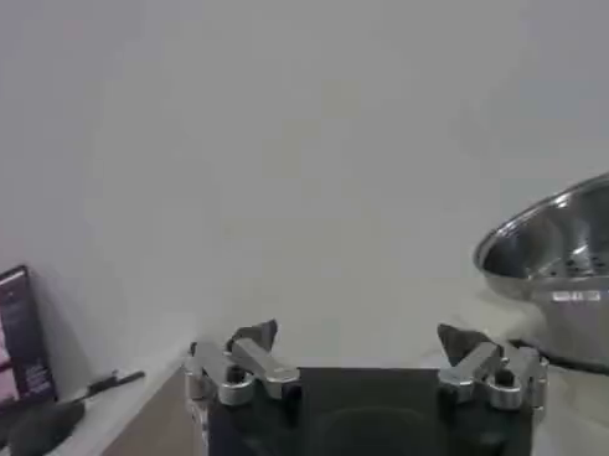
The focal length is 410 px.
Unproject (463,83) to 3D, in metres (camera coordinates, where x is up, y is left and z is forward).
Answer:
(0.232, -0.256, 0.636)

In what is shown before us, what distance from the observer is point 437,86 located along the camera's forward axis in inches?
25.34

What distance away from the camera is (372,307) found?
718mm

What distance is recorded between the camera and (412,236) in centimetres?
68.8

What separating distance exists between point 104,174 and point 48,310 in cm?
28.2

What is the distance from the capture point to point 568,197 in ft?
1.481

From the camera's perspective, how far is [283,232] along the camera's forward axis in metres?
0.721

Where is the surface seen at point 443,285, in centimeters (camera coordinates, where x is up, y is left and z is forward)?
(-10.0, -24.2, 69.2)

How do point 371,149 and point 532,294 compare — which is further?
point 371,149

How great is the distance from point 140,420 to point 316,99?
0.574 m

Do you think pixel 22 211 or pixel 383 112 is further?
pixel 22 211

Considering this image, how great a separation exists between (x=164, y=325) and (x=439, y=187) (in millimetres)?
553

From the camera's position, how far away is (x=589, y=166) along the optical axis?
2.036 feet

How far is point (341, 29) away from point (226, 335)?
56.6 centimetres

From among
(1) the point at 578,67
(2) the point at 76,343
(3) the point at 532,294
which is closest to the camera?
(3) the point at 532,294

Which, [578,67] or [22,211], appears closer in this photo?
[578,67]

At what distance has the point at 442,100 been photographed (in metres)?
0.646

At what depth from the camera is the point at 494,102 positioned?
63.2 cm

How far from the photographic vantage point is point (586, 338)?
0.900ft

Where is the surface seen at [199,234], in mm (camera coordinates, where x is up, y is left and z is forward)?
(-12, 185, 743)

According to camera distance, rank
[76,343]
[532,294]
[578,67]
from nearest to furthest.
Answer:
[532,294], [578,67], [76,343]

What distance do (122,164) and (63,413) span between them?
400 millimetres

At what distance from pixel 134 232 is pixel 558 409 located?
2.264ft
